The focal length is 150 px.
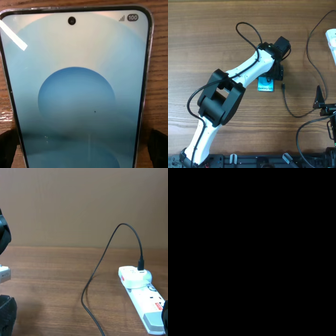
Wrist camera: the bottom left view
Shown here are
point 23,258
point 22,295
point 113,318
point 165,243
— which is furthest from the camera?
point 165,243

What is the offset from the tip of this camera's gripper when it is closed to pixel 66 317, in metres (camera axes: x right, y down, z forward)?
(-0.041, 0.102, 0.223)

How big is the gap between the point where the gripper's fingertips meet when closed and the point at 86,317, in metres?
0.24

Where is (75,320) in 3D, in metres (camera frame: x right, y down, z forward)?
(-0.017, 0.140, 0.311)

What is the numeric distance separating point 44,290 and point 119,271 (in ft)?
0.69

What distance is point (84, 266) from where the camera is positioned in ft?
1.65

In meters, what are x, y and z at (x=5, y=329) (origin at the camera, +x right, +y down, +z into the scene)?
(-0.044, 0.043, 0.086)

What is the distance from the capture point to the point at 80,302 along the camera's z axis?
1.166 feet

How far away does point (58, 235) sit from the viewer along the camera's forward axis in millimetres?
640

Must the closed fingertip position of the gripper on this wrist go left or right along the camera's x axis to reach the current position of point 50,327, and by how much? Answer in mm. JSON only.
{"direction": "left", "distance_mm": 68}

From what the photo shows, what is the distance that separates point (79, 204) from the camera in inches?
22.66

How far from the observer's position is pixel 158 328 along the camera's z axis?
0.27 metres

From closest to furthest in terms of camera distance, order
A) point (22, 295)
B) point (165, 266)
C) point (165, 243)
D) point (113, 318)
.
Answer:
point (113, 318) → point (22, 295) → point (165, 266) → point (165, 243)

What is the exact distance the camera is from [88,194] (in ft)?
1.83

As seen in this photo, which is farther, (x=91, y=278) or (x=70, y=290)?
(x=91, y=278)

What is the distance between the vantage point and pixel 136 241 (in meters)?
0.62

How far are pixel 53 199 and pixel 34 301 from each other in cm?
38.1

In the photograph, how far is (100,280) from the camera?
434 mm

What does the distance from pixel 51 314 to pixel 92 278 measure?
159 millimetres

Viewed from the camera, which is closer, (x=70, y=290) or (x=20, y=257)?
(x=70, y=290)

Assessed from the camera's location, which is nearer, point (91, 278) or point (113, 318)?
point (113, 318)

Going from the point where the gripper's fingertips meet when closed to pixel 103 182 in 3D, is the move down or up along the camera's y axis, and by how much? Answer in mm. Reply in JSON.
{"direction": "up", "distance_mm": 282}

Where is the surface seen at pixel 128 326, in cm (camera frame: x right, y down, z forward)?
(8.9, 14.6, 29.5)

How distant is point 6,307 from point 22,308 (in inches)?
11.45

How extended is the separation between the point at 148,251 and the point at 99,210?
255 millimetres

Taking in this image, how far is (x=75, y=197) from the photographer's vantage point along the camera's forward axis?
567 millimetres

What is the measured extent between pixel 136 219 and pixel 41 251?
39.6cm
